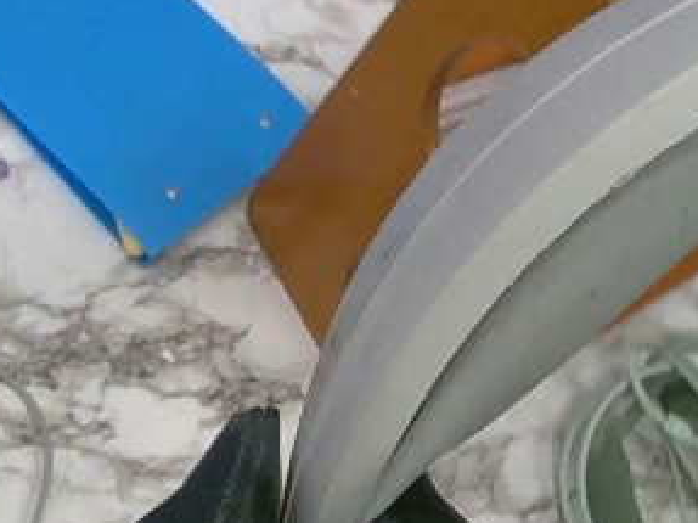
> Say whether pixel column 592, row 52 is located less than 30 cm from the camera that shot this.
yes
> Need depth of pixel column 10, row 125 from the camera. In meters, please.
0.575
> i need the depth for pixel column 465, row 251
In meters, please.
0.099
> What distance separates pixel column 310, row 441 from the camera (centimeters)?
11.0
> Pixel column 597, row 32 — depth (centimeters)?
11.4
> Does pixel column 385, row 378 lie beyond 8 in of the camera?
no
